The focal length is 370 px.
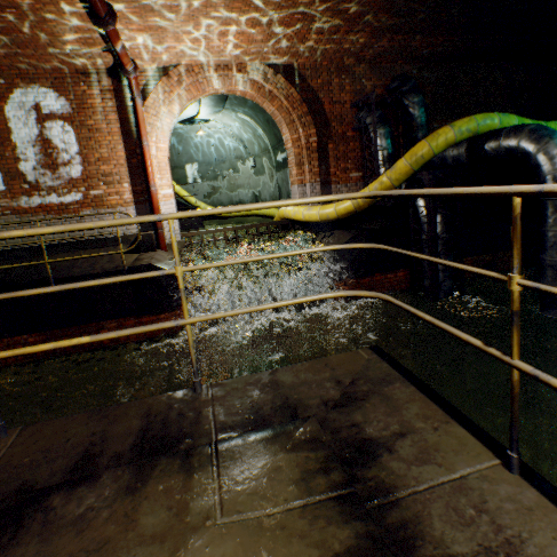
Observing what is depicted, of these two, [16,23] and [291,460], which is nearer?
[291,460]

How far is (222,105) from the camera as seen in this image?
12893 mm

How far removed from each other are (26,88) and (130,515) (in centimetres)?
946

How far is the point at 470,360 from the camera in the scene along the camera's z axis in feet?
30.9

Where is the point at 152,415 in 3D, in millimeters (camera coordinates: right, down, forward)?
(-838, 913, 2580)

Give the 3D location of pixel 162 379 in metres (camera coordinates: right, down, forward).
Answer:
(-2.31, 2.00, 7.70)

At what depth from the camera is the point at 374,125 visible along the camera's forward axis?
8.48 meters

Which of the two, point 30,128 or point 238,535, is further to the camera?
point 30,128

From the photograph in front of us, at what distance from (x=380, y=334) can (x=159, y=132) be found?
714cm

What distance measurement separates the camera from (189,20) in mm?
6835

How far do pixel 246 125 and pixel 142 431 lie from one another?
14393 mm

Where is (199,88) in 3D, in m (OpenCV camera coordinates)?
(-1.89, -4.63, 8.70)

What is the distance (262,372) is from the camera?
9.73 feet

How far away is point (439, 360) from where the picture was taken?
7787 millimetres

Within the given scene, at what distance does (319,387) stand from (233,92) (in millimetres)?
8819

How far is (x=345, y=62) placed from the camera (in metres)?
9.17

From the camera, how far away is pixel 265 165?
15716 mm

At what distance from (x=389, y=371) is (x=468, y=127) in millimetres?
6167

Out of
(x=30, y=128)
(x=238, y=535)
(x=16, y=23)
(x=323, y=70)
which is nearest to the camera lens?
(x=238, y=535)

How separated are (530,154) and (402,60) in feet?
17.5

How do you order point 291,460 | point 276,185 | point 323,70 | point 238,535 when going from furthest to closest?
point 276,185 → point 323,70 → point 291,460 → point 238,535

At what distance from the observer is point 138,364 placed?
752cm

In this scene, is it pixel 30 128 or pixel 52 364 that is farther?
pixel 30 128
